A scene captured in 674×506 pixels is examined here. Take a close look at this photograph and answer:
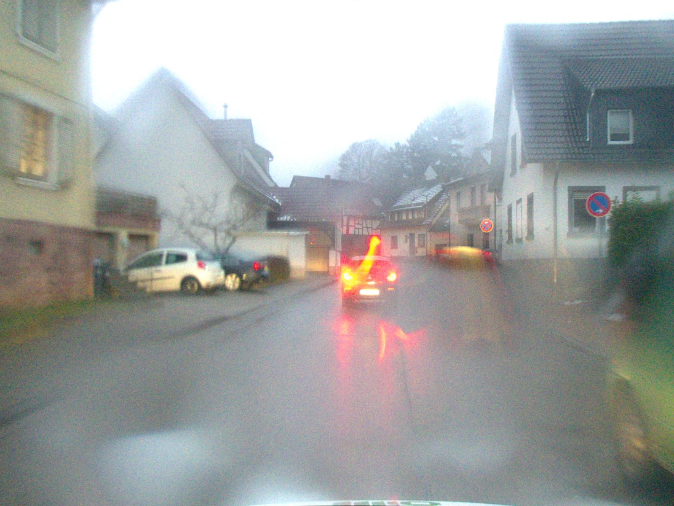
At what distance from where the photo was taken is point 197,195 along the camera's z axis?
33.9 meters

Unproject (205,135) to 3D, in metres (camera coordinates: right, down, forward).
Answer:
(-6.54, -5.55, 33.99)

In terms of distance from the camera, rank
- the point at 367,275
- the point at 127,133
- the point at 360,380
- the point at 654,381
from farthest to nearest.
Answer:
the point at 127,133 → the point at 367,275 → the point at 360,380 → the point at 654,381

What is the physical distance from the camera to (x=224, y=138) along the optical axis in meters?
35.4

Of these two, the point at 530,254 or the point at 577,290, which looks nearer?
the point at 577,290

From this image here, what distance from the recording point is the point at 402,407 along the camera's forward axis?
693 cm

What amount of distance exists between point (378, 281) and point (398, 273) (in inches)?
22.8

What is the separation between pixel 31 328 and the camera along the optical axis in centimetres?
1069

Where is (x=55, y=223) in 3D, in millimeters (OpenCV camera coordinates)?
(-6257, -629, 15285)

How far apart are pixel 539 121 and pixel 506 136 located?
255 inches

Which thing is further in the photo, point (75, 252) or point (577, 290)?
point (577, 290)

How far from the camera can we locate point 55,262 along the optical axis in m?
15.3

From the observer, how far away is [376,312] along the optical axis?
61.0ft

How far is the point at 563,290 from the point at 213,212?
17.9m

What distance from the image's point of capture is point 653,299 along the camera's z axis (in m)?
4.35

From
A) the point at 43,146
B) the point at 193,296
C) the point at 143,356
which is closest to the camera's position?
the point at 143,356

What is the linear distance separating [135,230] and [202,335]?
13.3 metres

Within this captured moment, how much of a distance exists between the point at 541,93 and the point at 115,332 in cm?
1857

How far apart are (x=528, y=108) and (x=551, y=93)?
1.13 metres

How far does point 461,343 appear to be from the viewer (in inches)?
470

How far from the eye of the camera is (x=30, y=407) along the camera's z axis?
6.71 m

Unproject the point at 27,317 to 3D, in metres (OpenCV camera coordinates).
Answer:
(-5.52, 1.10, 12.27)

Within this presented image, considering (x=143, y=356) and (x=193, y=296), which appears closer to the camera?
(x=143, y=356)
